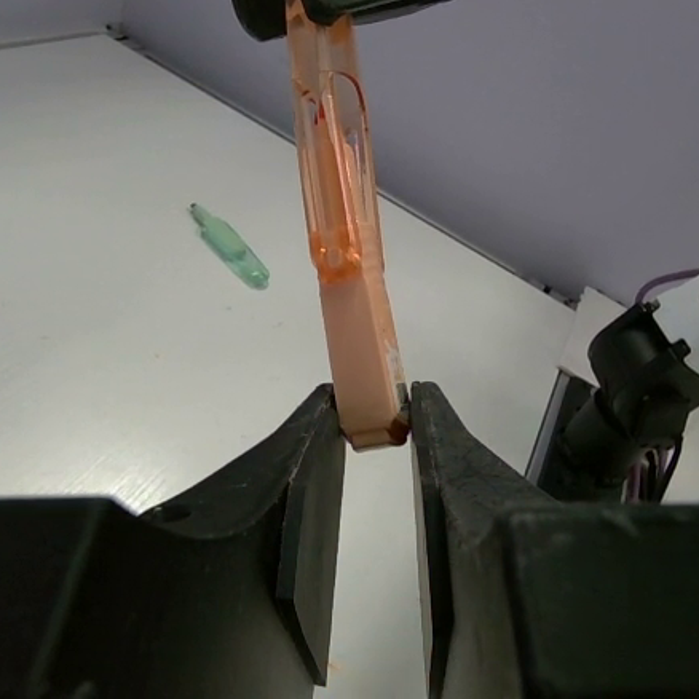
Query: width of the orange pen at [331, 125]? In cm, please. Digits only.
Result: 1.7
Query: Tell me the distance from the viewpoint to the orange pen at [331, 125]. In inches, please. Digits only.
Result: 5.6
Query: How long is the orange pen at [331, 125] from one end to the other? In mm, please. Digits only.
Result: 95
